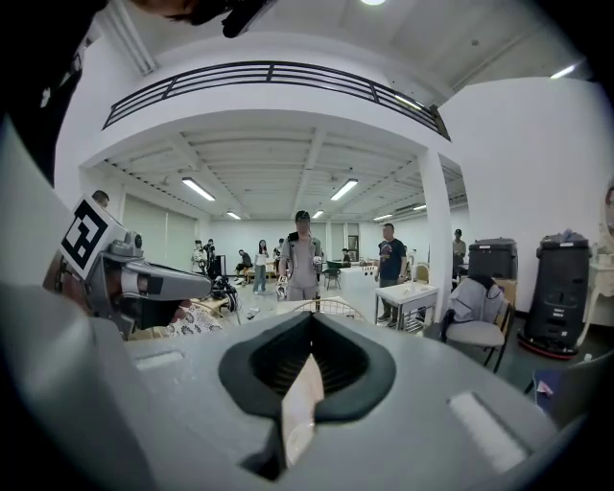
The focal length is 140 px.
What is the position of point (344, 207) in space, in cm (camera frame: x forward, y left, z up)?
(475.2, -116.1, 113.1)

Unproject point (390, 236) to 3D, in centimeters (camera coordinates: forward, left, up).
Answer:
(211.8, -127.6, 7.1)

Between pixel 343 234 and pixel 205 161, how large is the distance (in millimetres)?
4551

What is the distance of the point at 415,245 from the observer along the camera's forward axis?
4773 mm

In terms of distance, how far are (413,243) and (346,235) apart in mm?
2679

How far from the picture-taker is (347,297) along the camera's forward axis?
3616 mm

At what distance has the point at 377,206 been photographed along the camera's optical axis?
481.4cm

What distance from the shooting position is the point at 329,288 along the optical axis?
14.607 ft

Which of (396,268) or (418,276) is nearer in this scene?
(396,268)

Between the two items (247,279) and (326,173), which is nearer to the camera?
(326,173)

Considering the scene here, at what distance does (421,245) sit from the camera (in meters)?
4.504

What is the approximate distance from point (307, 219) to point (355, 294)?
3.043 metres

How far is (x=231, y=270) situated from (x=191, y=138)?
4648 mm

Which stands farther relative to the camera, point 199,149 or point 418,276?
point 418,276

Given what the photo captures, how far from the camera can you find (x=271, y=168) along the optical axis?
2.495 metres

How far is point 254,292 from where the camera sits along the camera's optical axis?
399.3 centimetres

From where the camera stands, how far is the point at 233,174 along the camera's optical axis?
257.7cm

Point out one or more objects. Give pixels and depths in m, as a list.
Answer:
- hall [301, 254]: 1.720 m
